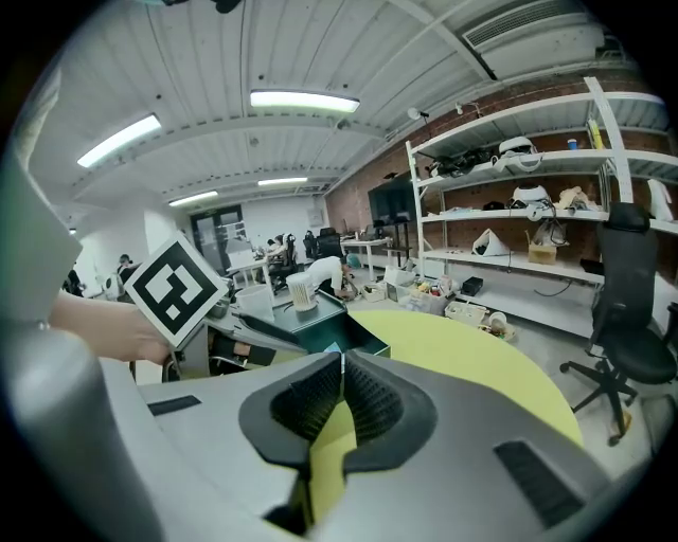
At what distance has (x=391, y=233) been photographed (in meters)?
3.21

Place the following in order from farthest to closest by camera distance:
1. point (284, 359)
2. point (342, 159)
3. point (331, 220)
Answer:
1. point (331, 220)
2. point (342, 159)
3. point (284, 359)

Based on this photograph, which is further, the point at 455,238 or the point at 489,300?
the point at 455,238

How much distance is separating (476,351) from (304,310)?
356 mm

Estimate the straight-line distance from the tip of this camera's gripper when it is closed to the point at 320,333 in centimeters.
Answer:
20.9

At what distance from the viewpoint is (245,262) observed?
2.33 meters

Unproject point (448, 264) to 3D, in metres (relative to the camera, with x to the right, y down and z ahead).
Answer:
(1.659, -0.148, 2.233)

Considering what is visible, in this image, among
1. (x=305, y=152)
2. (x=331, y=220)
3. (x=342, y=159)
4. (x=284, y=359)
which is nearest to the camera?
(x=284, y=359)

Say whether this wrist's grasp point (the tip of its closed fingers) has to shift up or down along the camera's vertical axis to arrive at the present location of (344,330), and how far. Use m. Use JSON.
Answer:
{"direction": "down", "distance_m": 0.068}

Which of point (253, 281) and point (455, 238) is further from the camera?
point (253, 281)

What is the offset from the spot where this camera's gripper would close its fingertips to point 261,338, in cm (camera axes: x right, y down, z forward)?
(-7.0, 0.9, 3.2)

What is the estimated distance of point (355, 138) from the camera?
2823 mm

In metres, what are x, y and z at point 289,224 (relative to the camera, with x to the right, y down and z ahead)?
(-1.824, -1.702, 5.336)

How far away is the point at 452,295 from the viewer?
1.49m

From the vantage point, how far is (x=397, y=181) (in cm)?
226.5

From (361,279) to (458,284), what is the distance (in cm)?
202.0

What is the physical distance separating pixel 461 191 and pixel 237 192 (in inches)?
207.01

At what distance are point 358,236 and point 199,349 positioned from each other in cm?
425.7

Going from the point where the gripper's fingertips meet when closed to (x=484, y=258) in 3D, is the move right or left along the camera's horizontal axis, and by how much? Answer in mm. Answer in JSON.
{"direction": "right", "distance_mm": 1383}

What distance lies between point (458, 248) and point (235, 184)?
4.94m

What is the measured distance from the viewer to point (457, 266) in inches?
83.07

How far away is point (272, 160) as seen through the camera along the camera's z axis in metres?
3.16

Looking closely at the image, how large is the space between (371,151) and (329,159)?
114.8 centimetres

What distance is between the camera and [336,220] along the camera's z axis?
17.975 ft

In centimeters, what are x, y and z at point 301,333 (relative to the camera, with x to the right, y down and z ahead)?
(-7.5, 11.2, 28.1)

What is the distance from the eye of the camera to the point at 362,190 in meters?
3.85

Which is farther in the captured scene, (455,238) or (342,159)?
(342,159)
